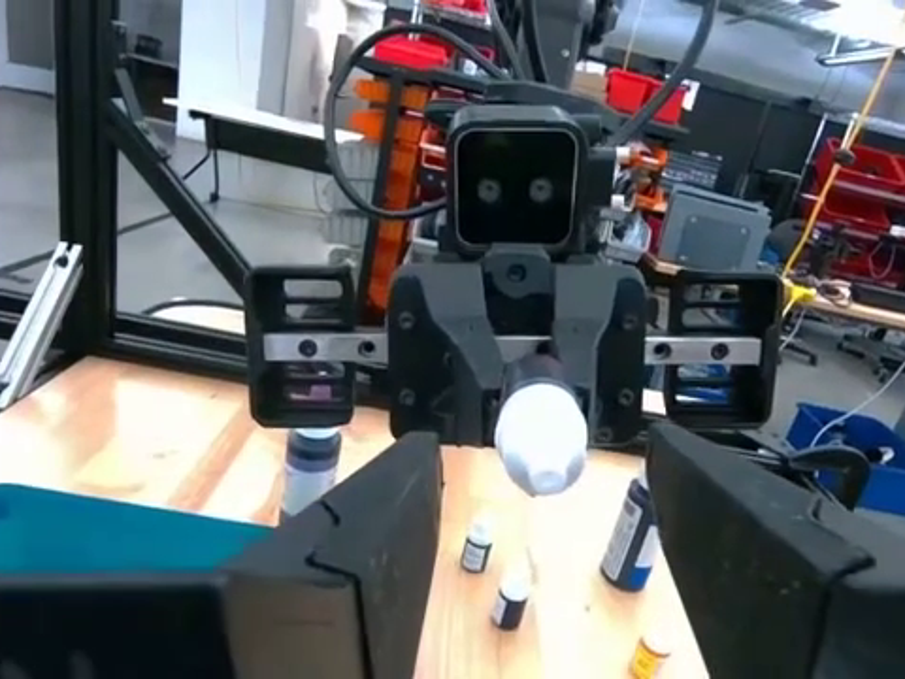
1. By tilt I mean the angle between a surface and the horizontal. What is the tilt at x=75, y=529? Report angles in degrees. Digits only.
84
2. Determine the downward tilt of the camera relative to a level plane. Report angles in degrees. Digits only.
20
